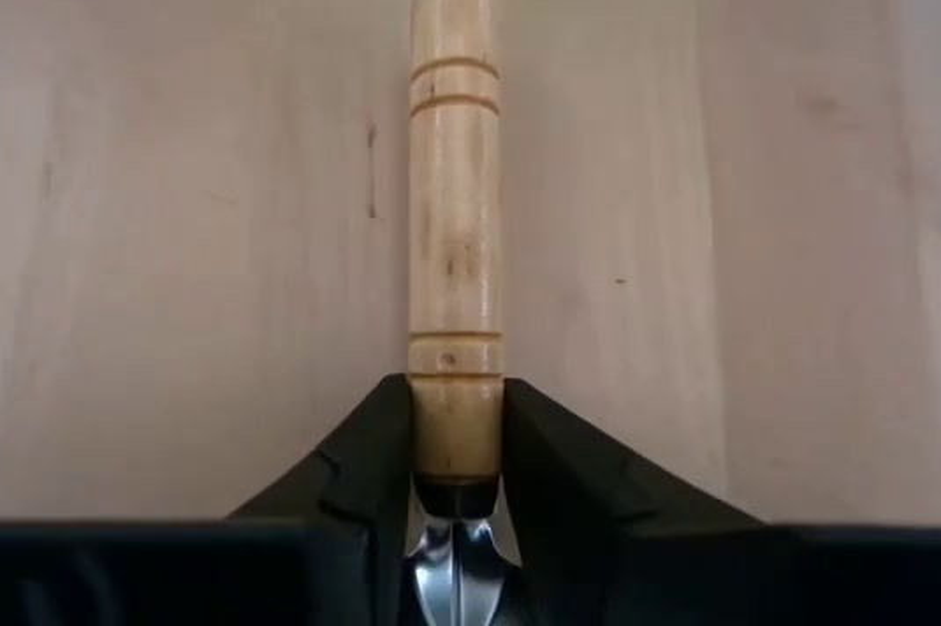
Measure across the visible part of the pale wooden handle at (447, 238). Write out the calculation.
True size ≈ 1.5 cm
Opposite edges: (410, 238), (498, 238)
Size in pixels = 498 - 410 = 88 px
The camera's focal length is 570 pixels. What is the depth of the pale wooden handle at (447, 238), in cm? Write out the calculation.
Distance from the camera = focal length * true size / size in pixels = 570 * 1.5 / 88 = 9.7 cm
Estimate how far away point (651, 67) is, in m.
0.118
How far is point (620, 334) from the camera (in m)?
0.108
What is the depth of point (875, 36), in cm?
12.3
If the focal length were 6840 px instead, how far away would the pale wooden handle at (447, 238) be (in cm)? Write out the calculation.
Distance from the camera = focal length * true size / size in pixels = 6840 * 1.5 / 88 = 116.6 cm
